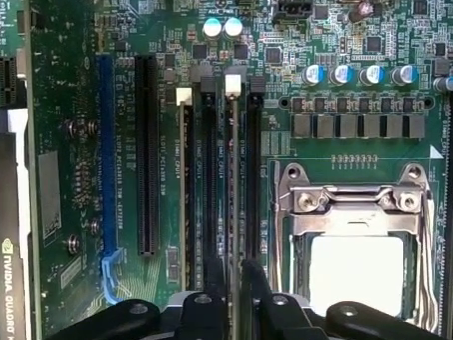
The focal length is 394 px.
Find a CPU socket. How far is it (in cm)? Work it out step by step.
Position in the image: (354, 251)
Endpoints: (274, 246), (433, 246)
Apparent span = 433 − 274 = 159 px
True span ≈ 7.3 cm
Distance from the camera = focal length × true span / apparent span = 394 × 7.3 / 159 = 18.1 cm
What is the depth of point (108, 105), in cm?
18.2
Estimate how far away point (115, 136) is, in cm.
18.4
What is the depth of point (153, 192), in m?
0.184
